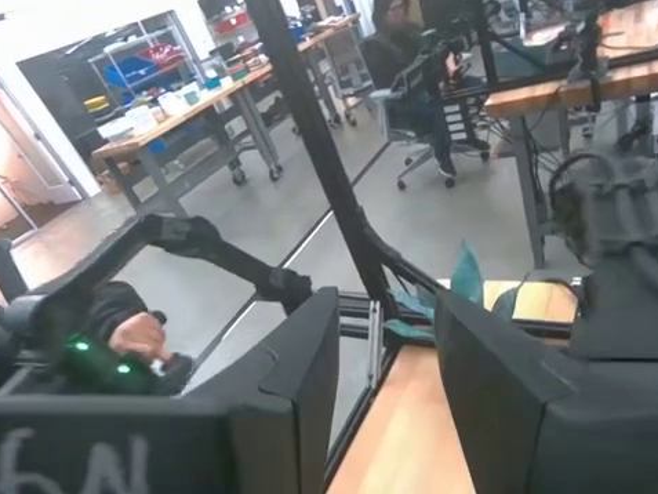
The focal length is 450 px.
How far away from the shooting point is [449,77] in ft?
7.065

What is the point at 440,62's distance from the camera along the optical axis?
2098mm

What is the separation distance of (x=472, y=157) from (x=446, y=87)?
4.759ft

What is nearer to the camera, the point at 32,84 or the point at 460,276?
the point at 460,276

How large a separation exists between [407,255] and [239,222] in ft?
6.638

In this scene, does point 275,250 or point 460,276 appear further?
point 275,250

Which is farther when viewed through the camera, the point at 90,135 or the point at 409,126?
the point at 90,135

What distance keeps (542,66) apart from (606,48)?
259mm

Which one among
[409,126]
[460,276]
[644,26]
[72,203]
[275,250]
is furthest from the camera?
[72,203]

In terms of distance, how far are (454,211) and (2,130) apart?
18.033 ft

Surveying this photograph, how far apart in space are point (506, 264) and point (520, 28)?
121.5 cm

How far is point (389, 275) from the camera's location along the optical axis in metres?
0.794

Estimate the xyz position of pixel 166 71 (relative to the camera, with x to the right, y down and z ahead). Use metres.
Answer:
(-1.846, -1.999, 5.075)

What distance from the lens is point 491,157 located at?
132.47 inches

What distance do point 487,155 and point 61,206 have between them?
5.357m

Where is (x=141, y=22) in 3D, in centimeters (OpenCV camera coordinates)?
(-209.5, -250.9, 498.8)

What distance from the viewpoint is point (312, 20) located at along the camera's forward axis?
5140mm

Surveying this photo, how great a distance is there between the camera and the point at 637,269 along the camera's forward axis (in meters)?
0.234

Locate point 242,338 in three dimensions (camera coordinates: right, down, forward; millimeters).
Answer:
(-516, 546, 2671)

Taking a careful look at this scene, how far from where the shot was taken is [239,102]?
4646mm

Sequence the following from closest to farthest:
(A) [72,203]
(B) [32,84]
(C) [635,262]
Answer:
(C) [635,262], (B) [32,84], (A) [72,203]

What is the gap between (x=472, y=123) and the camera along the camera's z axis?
210.4 cm

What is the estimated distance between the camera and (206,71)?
4821mm
